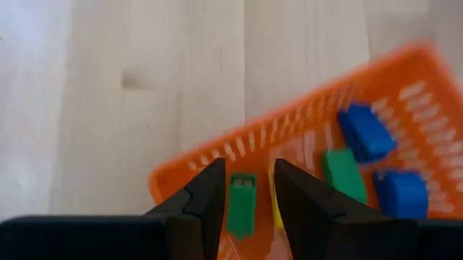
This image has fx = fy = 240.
The gripper should point straight at the orange basket at column 404, row 83. How far must it move in each in-plane direction? Tell me briefly.
=> 8.7 centimetres to the right and 3.4 centimetres up.
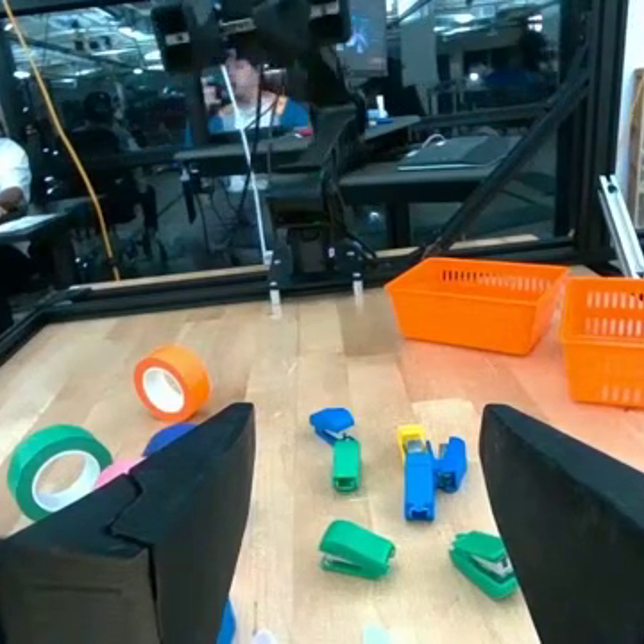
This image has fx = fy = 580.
The gripper should point straight at the green tape roll at column 63, row 440. How far must it move in each in-plane direction? Tell me briefly.
=> 16.9 centimetres to the left and 13.6 centimetres down.
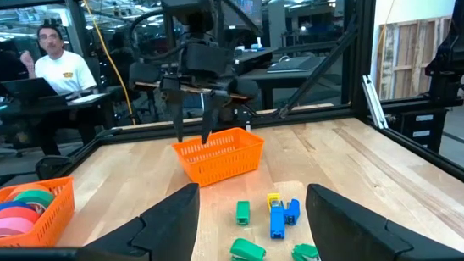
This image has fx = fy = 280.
The gripper should point straight at the blue tape roll at column 2, row 205. How far must it move in each in-plane direction? Tell me briefly.
=> 32.4 centimetres to the left and 14.9 centimetres down.
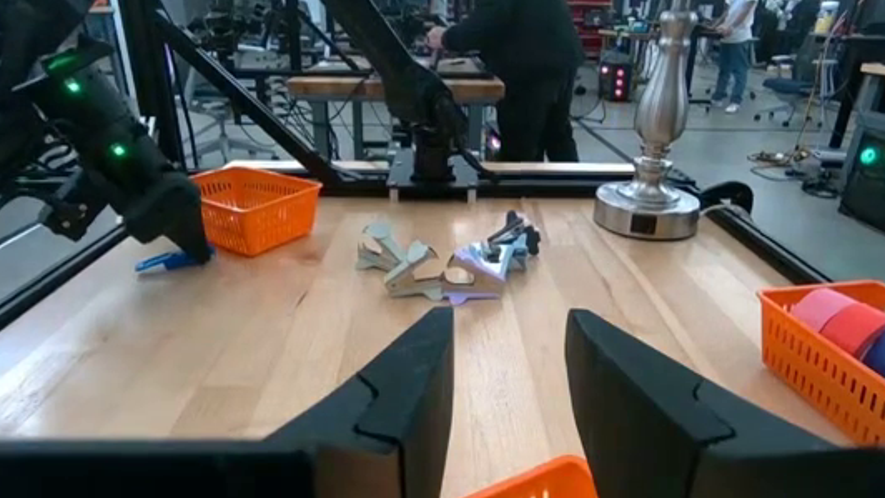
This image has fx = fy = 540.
The gripper should point straight at the orange basket at column 872, row 410. How far must it move in each in-plane direction? Tell me briefly.
=> 23.5 centimetres to the right and 15.3 centimetres down.
